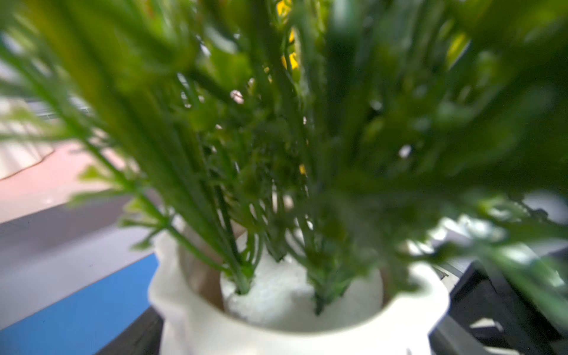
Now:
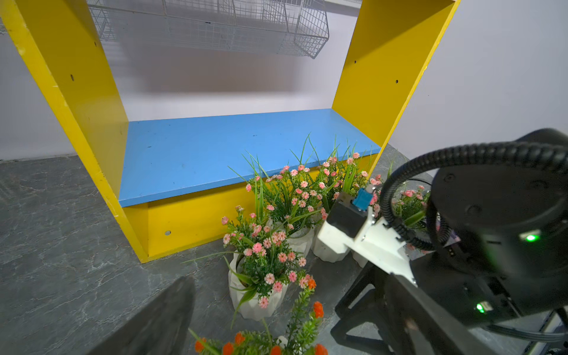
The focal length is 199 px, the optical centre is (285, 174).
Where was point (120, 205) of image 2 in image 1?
out of view
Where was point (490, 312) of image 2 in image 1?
moved
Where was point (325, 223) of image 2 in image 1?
moved
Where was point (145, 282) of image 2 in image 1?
out of view
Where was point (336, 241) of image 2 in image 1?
moved
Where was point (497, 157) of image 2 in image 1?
moved
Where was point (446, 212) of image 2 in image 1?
moved
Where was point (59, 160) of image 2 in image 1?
out of view
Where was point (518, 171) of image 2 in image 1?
moved
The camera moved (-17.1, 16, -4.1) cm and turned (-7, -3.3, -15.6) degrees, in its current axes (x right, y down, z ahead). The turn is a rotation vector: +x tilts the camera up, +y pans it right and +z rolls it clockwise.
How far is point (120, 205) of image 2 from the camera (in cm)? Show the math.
Match in image 1: out of view, so can't triangulate
Depth ≈ 25.5 cm
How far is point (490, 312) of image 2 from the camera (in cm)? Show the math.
Match in image 1: it moved, so can't triangulate
Depth ≈ 13.3 cm
